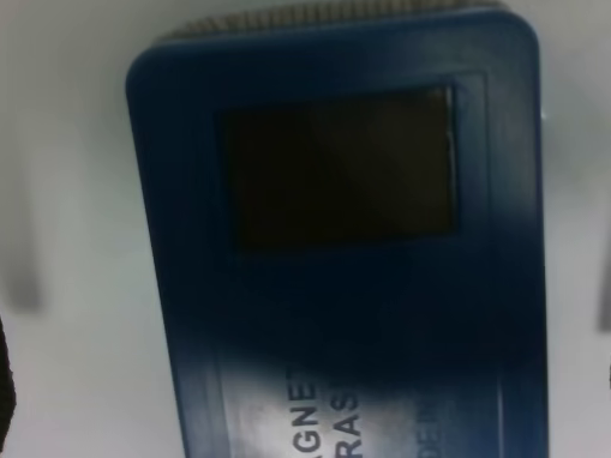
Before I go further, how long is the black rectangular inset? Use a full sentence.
The actual length of the black rectangular inset is close to 3.0 cm.
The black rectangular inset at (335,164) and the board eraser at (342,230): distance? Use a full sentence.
A straight line from the black rectangular inset to the board eraser would be 0.9 cm long.
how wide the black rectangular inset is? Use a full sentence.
To grasp the black rectangular inset, the gripper must open about 2.0 cm.
